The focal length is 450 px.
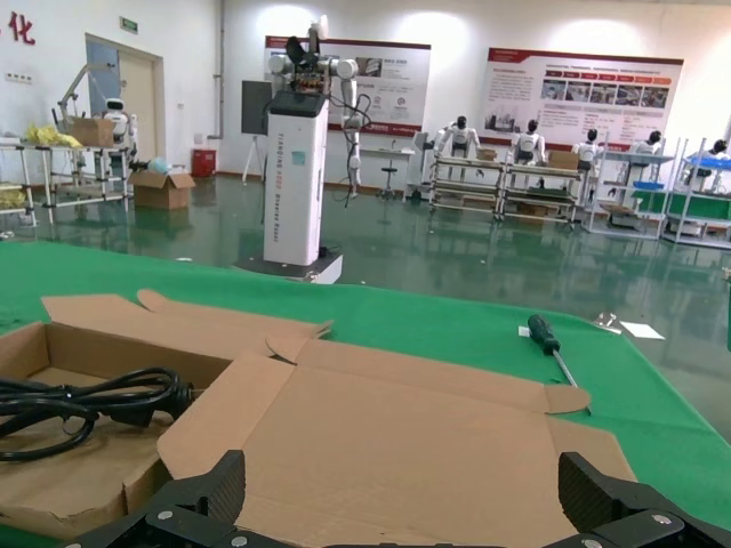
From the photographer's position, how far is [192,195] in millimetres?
5738

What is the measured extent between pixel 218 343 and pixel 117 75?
619.6 cm

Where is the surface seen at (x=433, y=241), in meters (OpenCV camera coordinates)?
(0.668, -0.360, 4.583)

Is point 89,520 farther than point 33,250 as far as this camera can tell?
No

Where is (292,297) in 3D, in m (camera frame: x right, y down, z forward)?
(-0.129, 0.035, 0.769)

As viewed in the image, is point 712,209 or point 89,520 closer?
point 89,520

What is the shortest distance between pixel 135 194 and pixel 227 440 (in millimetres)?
5525

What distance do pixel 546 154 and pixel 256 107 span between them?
4.035m

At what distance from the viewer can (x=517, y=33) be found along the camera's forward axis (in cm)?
583.4

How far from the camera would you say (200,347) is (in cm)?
47.3

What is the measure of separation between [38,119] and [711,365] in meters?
6.205

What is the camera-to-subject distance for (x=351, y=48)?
614.0cm

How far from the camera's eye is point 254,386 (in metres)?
0.397

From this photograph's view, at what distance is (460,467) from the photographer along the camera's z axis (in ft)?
1.123

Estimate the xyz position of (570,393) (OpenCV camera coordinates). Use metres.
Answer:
(0.217, 0.125, 0.477)

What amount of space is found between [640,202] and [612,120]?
1238 mm

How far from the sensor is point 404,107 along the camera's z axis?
6.250 m

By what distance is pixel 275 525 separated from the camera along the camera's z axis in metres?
0.269

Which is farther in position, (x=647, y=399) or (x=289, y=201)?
(x=289, y=201)

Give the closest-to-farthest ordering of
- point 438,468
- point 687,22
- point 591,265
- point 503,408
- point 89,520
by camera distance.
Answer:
point 89,520 → point 438,468 → point 503,408 → point 591,265 → point 687,22

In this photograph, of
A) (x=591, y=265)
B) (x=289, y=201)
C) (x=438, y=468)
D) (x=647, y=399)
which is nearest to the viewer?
(x=438, y=468)

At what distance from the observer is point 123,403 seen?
381 millimetres

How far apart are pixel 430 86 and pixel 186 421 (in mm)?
6512
